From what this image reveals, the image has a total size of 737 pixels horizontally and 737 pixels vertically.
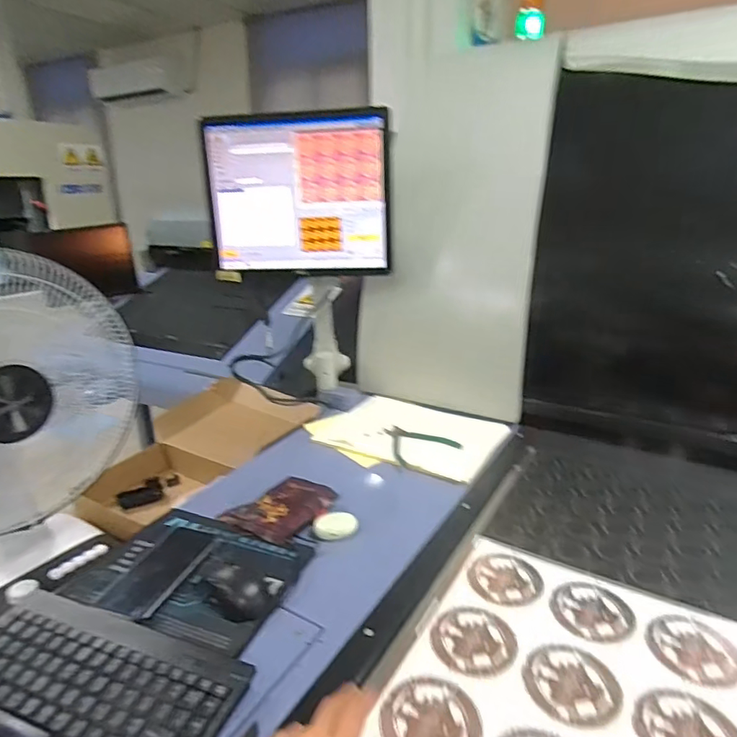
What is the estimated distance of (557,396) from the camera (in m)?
2.045

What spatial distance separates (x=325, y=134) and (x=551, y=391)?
145.1cm

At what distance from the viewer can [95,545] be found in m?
1.022

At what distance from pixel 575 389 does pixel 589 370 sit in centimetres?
9.0

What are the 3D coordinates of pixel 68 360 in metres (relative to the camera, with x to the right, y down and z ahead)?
(-0.528, -0.015, 0.914)

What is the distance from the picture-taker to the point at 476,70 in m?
1.636

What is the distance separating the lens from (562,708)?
0.478m

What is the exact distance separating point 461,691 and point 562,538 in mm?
285

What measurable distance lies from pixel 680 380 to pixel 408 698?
1.630 m

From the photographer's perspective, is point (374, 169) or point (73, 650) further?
point (374, 169)

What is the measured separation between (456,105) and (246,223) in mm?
1023

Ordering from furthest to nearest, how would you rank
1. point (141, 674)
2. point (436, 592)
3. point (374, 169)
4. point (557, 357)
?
point (557, 357) > point (374, 169) > point (436, 592) > point (141, 674)

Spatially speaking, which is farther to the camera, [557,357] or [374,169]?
[557,357]

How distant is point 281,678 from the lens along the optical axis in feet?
1.682

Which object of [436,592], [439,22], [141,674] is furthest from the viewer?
[439,22]

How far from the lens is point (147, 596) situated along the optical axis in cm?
60.3

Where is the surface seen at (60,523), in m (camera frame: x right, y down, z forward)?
(-0.697, 0.351, 1.174)

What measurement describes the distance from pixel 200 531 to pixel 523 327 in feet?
2.217

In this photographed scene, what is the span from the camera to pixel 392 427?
1.008 metres

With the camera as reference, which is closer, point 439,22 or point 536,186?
point 536,186

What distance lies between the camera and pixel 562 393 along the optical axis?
2031mm

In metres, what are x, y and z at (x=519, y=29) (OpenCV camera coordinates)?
(0.452, -1.013, 1.555)

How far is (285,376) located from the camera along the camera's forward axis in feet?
5.701
